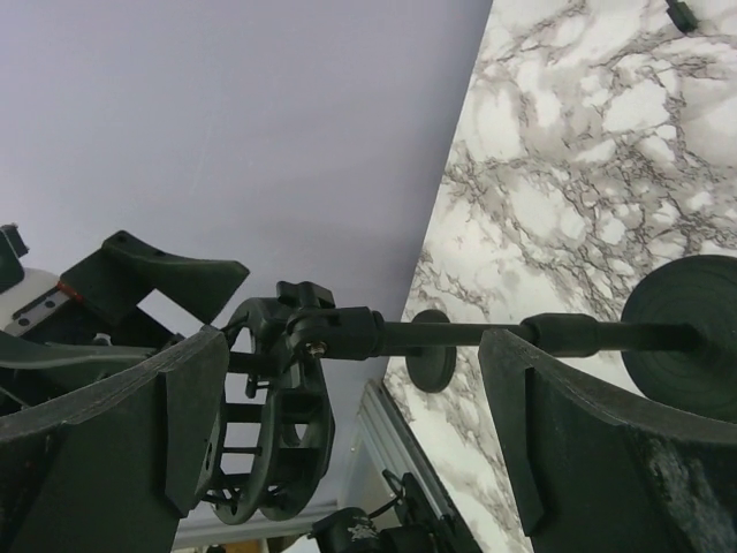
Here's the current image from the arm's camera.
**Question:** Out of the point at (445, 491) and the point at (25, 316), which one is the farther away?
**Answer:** The point at (445, 491) is the more distant one.

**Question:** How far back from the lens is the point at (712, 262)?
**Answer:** Around 288 millimetres.

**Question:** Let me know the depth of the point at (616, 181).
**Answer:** About 369 millimetres.

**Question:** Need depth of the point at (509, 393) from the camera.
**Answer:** About 118 millimetres.

